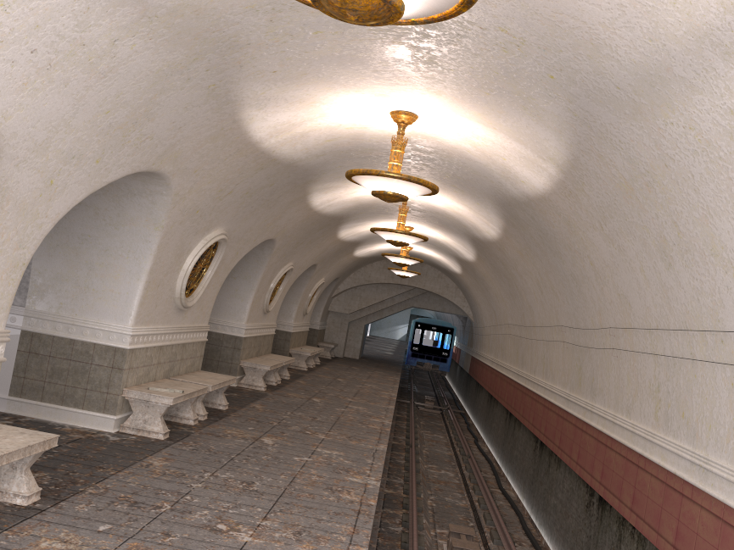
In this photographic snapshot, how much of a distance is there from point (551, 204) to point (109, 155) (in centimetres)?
477

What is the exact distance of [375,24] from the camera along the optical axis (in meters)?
3.27

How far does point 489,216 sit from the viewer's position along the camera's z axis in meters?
11.8

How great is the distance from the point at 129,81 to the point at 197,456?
14.2ft

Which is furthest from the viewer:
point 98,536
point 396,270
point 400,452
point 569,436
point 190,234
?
point 396,270

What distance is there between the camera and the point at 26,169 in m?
5.40

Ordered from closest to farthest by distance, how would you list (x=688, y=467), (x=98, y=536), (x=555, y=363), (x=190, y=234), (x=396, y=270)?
(x=98, y=536) → (x=688, y=467) → (x=190, y=234) → (x=555, y=363) → (x=396, y=270)

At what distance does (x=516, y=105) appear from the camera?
6495 mm

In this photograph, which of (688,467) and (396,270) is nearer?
(688,467)

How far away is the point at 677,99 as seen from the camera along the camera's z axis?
446 cm

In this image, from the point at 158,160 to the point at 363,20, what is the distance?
173 inches

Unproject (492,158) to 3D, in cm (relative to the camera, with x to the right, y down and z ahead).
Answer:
(143, -132, 858)

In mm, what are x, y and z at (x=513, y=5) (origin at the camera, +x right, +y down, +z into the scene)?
(925, -1698, 4751)

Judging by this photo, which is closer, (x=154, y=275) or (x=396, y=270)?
(x=154, y=275)

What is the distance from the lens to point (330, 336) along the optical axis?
28.8 meters

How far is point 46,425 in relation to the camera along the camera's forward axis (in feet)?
27.6

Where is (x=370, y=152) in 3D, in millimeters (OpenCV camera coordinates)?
(46, -1623, 9954)

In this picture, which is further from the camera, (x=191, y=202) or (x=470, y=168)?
(x=470, y=168)

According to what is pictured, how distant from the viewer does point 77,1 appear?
4.35 m

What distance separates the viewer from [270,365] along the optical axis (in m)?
14.8

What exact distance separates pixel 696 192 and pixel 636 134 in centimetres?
59

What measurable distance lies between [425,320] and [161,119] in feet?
101

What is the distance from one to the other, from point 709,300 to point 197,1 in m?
4.18
